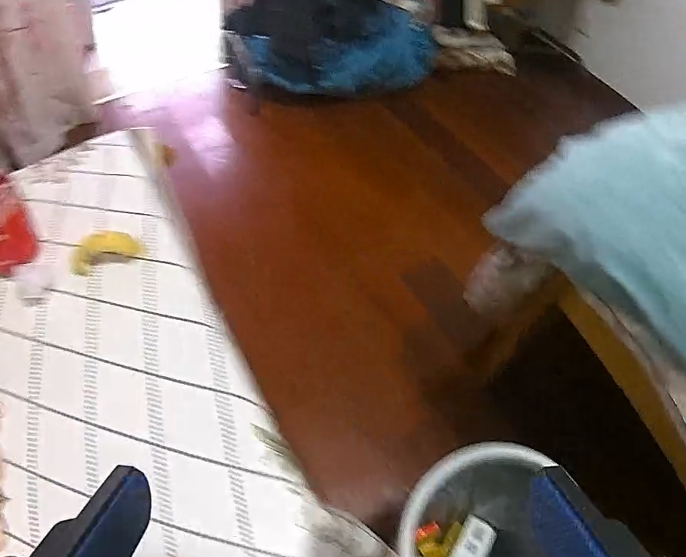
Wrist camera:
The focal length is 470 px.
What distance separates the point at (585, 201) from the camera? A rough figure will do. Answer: Depth: 46 cm.
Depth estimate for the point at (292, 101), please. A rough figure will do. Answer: Around 142 cm.
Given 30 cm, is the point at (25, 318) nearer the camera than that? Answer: No.
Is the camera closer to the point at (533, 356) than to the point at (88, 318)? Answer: No.
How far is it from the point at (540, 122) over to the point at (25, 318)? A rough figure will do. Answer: It comes to 166 cm.
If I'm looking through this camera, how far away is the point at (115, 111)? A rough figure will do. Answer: The point at (115, 111) sits about 136 cm away.
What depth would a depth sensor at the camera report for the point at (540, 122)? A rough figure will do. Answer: The point at (540, 122) sits about 154 cm away.
